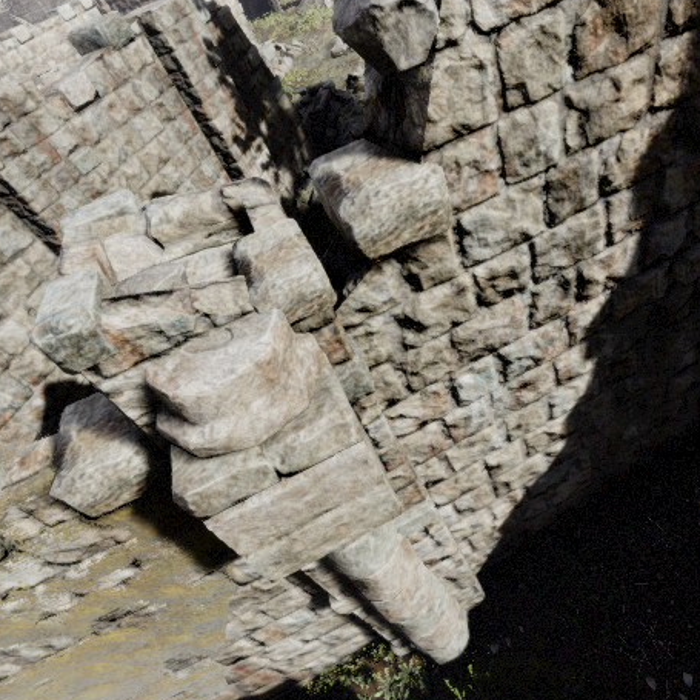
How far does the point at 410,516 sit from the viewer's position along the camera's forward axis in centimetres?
453

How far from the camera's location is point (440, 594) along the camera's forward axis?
561 centimetres

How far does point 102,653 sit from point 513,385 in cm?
447

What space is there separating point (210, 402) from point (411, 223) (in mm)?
1499

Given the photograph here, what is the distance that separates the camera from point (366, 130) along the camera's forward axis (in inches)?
123

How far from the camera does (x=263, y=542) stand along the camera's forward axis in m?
3.13

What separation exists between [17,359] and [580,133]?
718 centimetres

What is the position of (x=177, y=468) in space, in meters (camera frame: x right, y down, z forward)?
(-0.90, 0.61, 2.75)

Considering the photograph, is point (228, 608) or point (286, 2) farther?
point (286, 2)

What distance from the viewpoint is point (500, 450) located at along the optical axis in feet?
16.5

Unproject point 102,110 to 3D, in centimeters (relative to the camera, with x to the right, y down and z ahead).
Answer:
(-397, -389, 786)

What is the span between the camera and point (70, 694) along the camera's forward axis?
5.21 m

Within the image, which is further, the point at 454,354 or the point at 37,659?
the point at 37,659

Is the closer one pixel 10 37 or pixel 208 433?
pixel 208 433

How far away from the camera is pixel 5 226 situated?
6.63 m

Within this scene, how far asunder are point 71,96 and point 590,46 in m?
7.55

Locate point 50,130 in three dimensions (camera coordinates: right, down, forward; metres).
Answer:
(-4.05, -3.01, 6.69)

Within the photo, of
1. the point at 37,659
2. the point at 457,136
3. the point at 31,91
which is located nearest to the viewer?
the point at 457,136

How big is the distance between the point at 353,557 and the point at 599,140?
11.8 ft

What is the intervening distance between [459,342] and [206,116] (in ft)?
27.2

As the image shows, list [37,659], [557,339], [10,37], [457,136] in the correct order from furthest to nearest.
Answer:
[10,37] > [37,659] > [557,339] > [457,136]

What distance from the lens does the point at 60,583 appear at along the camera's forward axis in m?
4.10

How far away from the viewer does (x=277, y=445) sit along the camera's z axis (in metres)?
2.67
